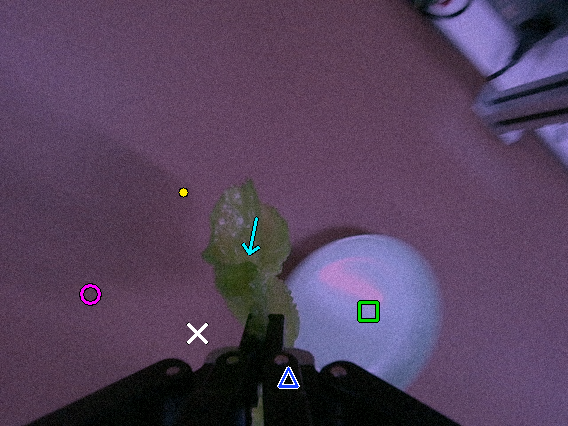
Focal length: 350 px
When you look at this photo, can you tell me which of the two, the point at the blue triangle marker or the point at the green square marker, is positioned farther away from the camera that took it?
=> point at the green square marker
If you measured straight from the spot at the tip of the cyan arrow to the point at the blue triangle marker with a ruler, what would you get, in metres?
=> 0.059
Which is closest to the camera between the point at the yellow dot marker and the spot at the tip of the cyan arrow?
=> spot at the tip of the cyan arrow
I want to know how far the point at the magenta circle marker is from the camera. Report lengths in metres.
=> 0.312
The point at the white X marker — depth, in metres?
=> 0.346
